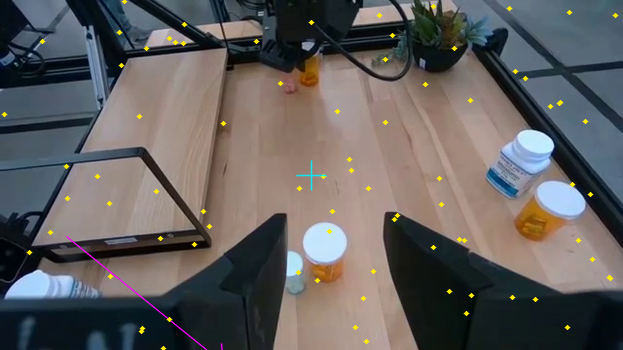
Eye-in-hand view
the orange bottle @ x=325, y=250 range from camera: 31.8 centimeters
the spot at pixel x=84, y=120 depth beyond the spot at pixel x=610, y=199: 155.1 centimeters
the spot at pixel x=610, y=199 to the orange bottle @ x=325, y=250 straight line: 36.8 centimeters
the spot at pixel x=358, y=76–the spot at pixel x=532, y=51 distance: 221.7 centimeters
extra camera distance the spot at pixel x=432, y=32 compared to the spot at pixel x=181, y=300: 49.6 centimeters
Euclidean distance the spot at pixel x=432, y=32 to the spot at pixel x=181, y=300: 60.0 centimeters
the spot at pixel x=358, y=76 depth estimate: 61.0 centimeters
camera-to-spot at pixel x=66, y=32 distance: 282.5 centimeters
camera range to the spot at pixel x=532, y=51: 215.4 centimeters
